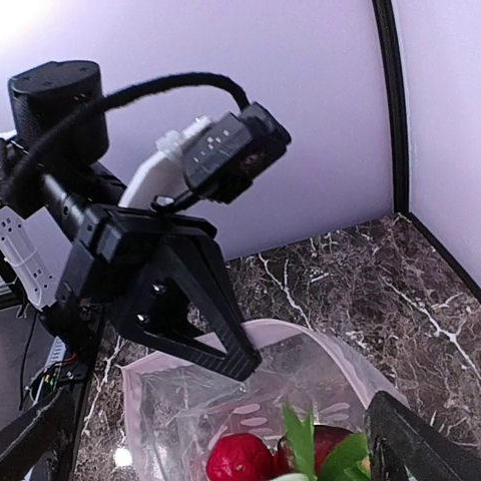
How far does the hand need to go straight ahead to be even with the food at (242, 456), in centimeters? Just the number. 11.2
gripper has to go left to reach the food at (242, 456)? No
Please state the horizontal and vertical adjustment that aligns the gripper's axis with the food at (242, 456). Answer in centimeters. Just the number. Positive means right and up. [2.1, -23.1]
